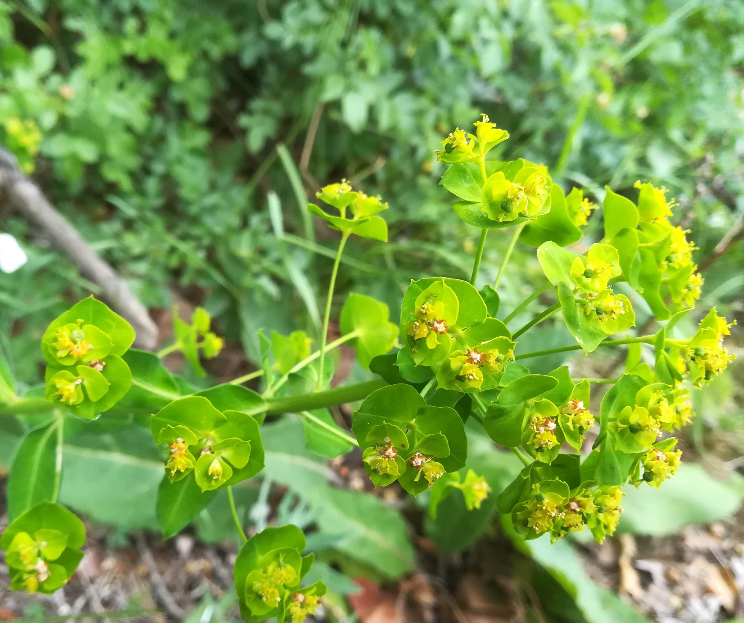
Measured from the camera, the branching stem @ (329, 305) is 6 inches away.
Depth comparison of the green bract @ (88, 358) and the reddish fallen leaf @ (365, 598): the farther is the reddish fallen leaf.
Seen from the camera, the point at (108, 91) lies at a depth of 11 inches.
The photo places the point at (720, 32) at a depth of 12 inches.
